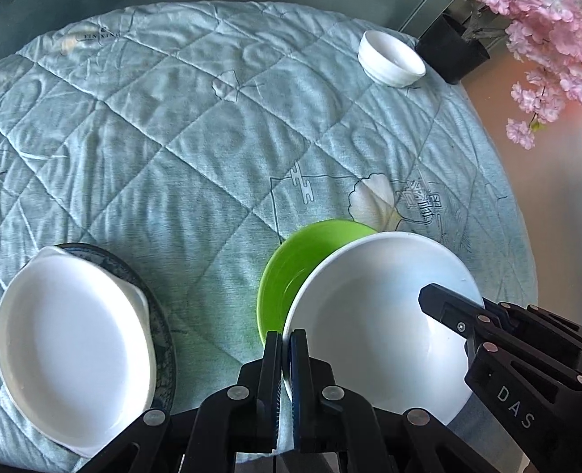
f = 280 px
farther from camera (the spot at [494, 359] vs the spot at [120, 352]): The spot at [120, 352]
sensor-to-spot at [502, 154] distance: 16.3 inches
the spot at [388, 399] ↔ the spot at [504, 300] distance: 11.9 inches
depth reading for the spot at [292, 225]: 9.4 inches
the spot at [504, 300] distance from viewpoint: 11.8 inches
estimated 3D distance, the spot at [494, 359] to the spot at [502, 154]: 21.0 inches
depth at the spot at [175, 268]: 8.0 inches
